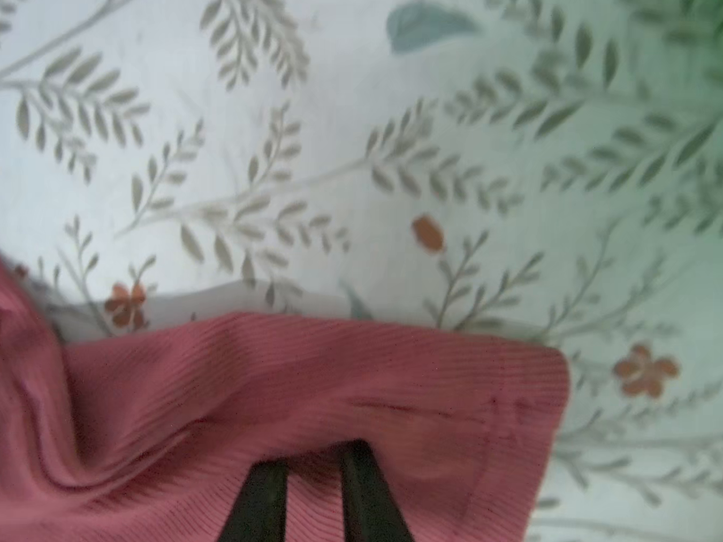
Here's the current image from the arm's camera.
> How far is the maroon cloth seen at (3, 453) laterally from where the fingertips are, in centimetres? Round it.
Roughly 9 centimetres to the left.
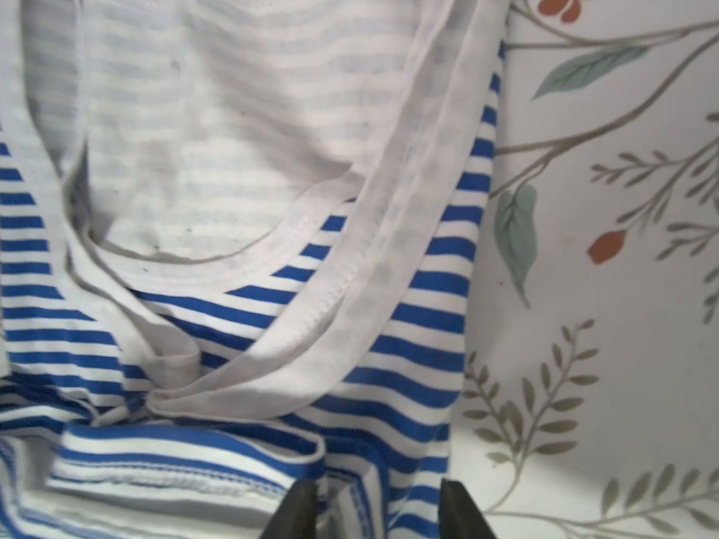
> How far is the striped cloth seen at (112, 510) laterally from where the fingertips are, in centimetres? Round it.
Roughly 9 centimetres to the left.
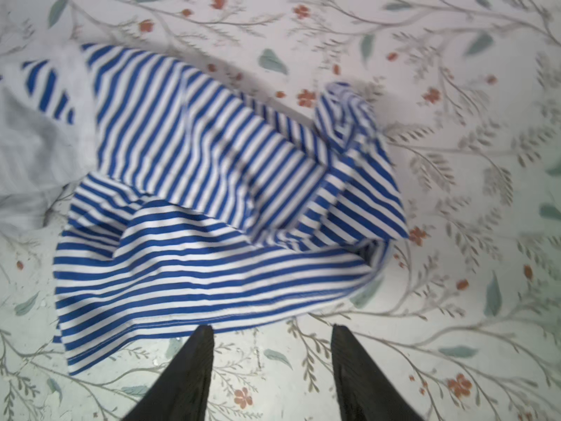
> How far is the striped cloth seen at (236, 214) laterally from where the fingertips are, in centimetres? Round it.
Roughly 3 centimetres to the left.
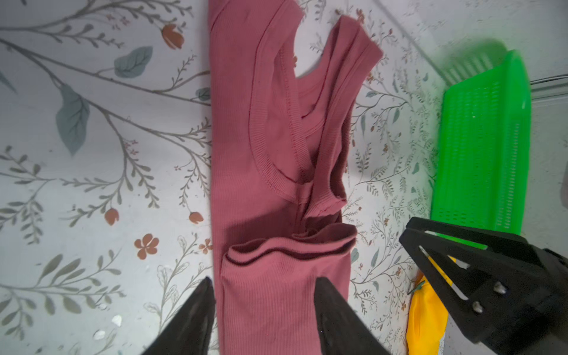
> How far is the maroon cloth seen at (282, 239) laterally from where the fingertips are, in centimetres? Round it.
Roughly 1 centimetre to the right.
